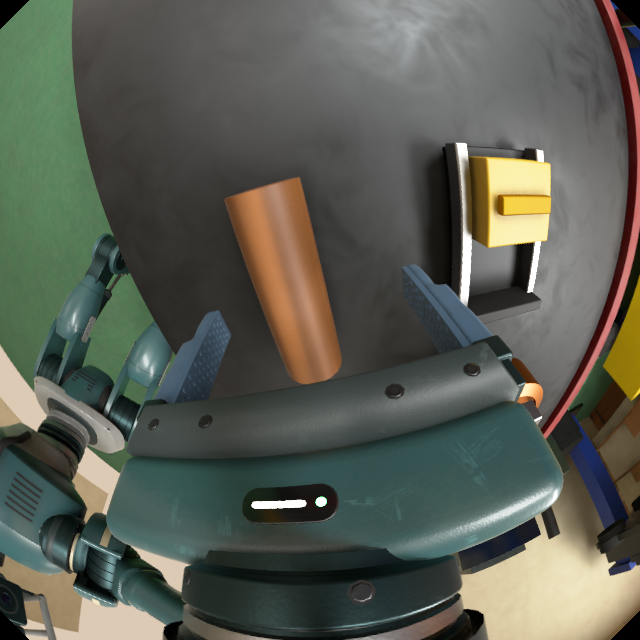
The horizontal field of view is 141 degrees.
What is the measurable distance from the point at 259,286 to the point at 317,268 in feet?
0.15

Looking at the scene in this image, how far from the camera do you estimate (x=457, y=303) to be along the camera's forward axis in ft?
0.33

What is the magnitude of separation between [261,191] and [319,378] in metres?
0.16

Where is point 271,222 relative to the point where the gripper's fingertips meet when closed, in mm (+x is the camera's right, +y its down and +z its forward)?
(-25, -51, 3)

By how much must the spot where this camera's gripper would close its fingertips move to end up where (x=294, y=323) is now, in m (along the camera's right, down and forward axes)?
(-0.014, 0.013, 0.046)

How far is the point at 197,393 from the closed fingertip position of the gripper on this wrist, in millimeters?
81

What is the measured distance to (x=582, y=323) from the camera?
291mm

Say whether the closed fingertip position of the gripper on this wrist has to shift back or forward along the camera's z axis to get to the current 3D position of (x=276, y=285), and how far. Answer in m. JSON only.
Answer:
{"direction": "forward", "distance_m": 0.028}

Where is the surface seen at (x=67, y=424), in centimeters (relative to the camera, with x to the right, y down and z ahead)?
(-58.0, 24.0, 36.1)

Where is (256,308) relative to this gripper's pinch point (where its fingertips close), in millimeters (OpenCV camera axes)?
(-57, -1, 101)

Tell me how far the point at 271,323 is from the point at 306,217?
87 millimetres

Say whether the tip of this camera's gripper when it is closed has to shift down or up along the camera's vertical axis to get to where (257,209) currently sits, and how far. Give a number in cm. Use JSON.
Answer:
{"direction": "up", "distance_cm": 5.9}

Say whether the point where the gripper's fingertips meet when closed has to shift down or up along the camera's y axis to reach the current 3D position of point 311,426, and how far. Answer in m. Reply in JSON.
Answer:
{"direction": "down", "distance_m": 0.035}

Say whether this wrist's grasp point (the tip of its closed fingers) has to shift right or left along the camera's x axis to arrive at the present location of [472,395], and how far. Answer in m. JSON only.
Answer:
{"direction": "right", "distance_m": 0.040}

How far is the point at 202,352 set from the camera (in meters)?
0.12

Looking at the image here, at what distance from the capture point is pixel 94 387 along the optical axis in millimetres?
459

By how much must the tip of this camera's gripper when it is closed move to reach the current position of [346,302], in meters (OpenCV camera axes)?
(0.032, -0.007, 0.101)

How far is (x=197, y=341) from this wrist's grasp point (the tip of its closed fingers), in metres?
0.07

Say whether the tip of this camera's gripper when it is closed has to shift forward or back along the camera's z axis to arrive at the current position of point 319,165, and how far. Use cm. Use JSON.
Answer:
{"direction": "forward", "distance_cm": 3.1}

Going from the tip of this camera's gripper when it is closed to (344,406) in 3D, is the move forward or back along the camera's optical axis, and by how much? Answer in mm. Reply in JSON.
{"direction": "back", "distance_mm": 94}
